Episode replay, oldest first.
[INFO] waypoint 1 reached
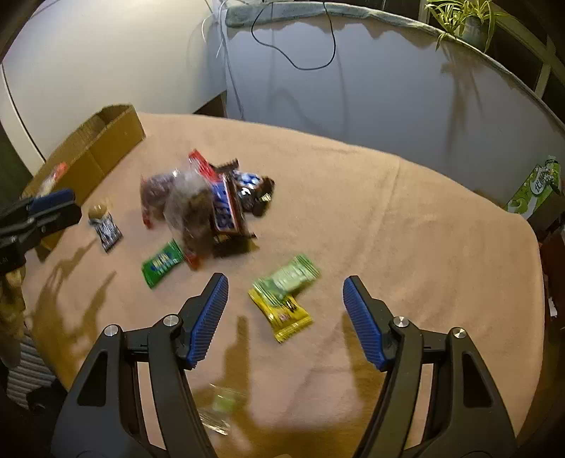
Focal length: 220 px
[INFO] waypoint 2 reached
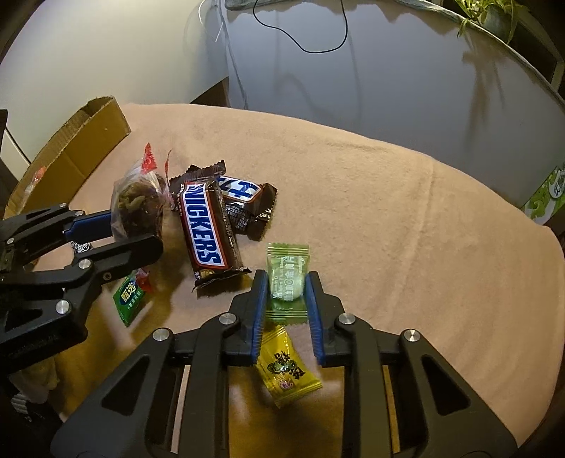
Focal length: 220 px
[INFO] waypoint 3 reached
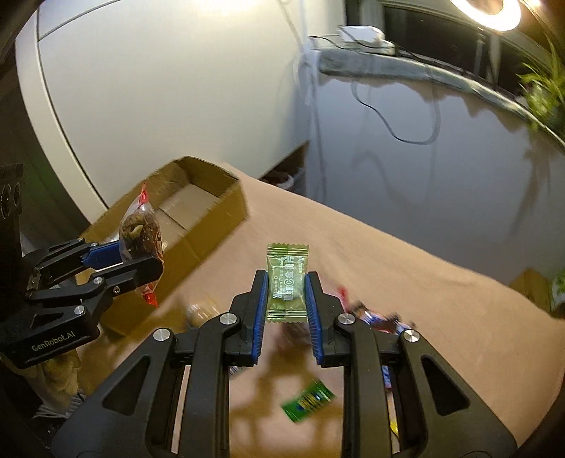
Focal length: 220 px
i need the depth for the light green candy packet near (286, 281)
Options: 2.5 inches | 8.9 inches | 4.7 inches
4.7 inches
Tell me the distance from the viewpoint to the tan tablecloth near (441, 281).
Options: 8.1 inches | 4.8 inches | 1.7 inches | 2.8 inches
8.1 inches
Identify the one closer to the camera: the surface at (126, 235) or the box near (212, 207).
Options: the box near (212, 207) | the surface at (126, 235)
the surface at (126, 235)
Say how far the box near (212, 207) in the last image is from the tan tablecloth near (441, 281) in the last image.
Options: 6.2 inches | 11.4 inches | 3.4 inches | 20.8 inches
11.4 inches
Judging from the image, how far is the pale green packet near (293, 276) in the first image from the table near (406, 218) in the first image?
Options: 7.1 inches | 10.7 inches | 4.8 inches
4.8 inches
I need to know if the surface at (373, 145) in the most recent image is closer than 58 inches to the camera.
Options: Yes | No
Yes
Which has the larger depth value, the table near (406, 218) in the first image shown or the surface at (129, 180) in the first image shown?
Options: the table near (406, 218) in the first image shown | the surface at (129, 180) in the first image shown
the surface at (129, 180) in the first image shown
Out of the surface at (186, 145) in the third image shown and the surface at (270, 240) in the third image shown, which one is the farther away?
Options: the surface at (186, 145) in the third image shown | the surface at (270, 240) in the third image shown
the surface at (186, 145) in the third image shown
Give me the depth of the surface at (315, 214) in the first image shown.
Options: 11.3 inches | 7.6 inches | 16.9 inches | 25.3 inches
7.6 inches
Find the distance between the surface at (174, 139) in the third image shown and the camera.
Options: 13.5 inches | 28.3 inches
13.5 inches
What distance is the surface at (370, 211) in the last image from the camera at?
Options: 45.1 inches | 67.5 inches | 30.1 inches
30.1 inches
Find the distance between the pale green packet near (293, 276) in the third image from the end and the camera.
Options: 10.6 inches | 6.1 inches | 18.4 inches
6.1 inches
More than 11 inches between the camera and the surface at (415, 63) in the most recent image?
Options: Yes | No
Yes
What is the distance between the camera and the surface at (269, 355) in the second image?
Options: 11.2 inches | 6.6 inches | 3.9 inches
3.9 inches
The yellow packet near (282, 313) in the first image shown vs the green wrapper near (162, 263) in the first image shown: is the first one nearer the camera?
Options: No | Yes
Yes
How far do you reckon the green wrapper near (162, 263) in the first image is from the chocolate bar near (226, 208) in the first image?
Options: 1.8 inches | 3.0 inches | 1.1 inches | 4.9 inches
3.0 inches
